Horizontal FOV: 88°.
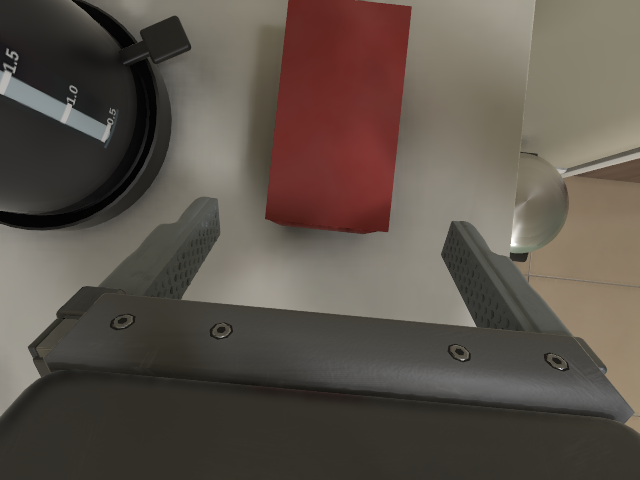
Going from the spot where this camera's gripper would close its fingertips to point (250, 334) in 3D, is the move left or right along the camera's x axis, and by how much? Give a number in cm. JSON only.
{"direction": "left", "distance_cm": 2.1}

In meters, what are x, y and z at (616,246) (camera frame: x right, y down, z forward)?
(1.049, 0.023, 1.181)

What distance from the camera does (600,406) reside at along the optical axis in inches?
2.45

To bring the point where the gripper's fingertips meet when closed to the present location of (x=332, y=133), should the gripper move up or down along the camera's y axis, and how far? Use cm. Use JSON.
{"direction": "up", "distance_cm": 5.9}

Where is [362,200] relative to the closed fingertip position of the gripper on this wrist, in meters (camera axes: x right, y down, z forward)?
(0.020, -0.018, 0.041)

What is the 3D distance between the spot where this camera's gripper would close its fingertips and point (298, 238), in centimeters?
11.5

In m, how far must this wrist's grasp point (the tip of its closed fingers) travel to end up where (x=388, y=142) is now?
0.076

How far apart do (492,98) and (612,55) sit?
40.2 centimetres

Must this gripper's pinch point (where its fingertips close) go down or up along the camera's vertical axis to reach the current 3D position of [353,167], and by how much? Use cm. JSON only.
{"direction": "up", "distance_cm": 3.8}

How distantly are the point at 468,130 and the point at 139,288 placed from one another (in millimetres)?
272

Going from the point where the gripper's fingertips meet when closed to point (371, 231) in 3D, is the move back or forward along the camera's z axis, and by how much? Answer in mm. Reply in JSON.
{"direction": "forward", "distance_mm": 52}

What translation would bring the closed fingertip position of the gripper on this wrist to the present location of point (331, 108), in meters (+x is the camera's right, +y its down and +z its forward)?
(0.001, -0.074, 0.041)

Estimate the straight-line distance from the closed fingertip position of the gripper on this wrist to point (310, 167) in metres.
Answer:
0.057

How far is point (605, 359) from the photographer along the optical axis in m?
1.178

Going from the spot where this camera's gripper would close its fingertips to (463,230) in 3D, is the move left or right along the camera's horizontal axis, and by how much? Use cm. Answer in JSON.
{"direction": "right", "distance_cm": 5.8}

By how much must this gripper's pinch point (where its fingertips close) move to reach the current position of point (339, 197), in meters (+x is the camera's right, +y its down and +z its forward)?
(0.006, -0.020, 0.041)

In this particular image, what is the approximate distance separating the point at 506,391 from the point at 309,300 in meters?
0.217

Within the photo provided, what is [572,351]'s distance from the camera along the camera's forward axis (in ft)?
0.242

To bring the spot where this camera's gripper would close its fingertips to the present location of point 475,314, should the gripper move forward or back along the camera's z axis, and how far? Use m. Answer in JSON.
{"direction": "back", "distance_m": 0.038}

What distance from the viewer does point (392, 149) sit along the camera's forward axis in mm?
205
